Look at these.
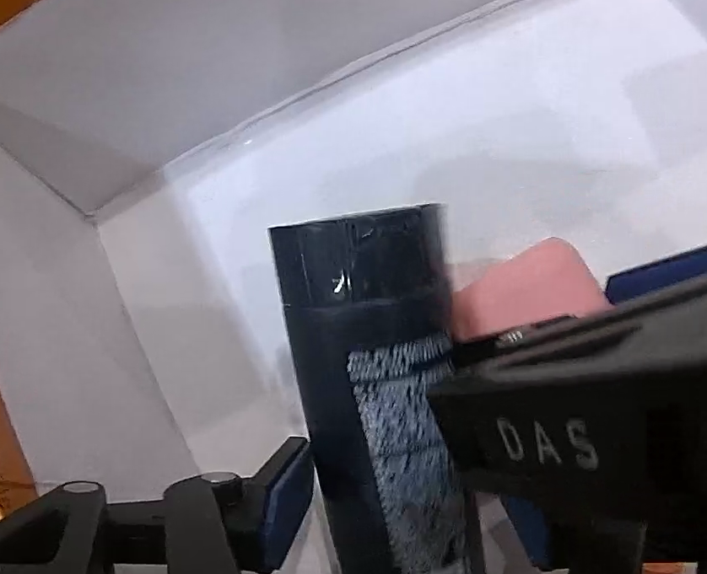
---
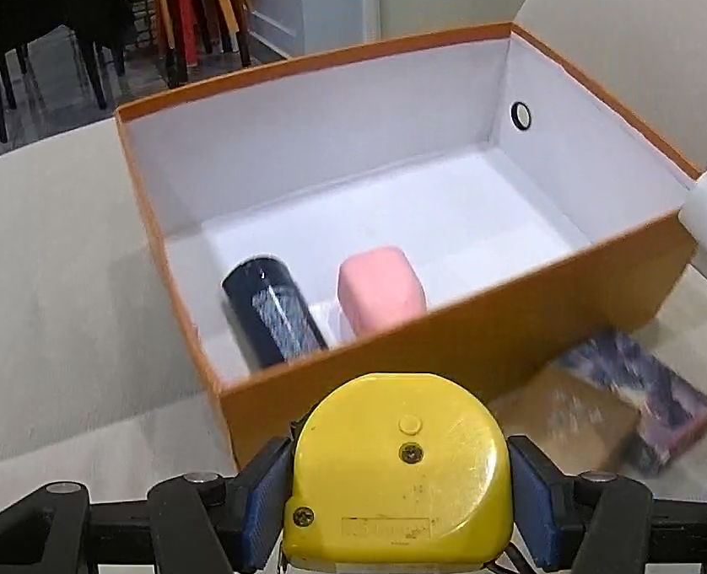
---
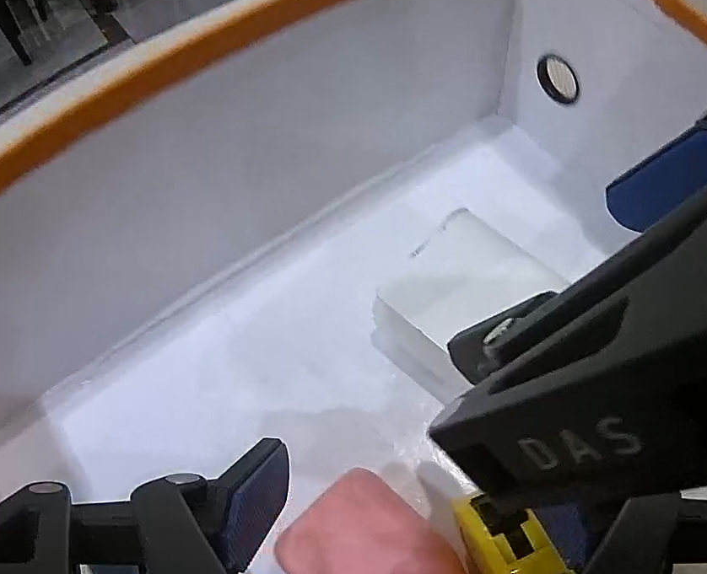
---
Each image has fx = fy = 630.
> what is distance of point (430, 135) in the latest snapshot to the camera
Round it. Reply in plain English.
27 cm, roughly.
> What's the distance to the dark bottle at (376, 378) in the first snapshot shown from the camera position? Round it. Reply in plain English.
It's roughly 13 cm from the lens.
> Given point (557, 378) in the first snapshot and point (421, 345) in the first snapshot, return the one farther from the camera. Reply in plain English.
That would be point (421, 345) in the first snapshot.
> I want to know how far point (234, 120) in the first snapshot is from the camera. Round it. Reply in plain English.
Close to 23 cm.
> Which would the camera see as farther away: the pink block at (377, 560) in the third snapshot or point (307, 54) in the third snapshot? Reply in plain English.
Point (307, 54) in the third snapshot, by depth.
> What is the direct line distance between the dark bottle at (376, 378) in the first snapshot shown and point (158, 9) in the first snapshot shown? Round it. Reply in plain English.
My estimate is 12 cm.
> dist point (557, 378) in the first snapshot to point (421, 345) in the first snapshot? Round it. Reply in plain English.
They're about 5 cm apart.
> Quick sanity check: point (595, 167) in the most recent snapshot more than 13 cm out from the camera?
yes
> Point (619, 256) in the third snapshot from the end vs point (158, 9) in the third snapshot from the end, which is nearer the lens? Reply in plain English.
point (158, 9) in the third snapshot from the end
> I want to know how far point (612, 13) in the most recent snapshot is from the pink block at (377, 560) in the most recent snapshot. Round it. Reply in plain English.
I get 19 cm.
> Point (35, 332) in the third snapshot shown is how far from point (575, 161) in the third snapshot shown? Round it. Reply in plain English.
approx 23 cm
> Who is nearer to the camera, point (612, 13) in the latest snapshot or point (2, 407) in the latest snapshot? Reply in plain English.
Point (612, 13) in the latest snapshot, it seems.
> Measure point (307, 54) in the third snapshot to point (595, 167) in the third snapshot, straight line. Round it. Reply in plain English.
Approximately 13 cm.
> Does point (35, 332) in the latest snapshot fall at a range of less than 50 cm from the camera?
yes
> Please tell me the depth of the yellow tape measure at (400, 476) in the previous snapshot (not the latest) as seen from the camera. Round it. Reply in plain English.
12 cm from the camera.
